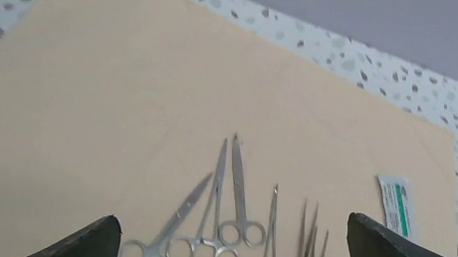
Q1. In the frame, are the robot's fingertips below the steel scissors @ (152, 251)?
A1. No.

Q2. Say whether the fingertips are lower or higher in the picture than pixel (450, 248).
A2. The fingertips are higher in the picture.

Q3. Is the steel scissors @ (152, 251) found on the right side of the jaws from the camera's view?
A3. no

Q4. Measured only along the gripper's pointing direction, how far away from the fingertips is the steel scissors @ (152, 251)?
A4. The steel scissors @ (152, 251): 99mm.

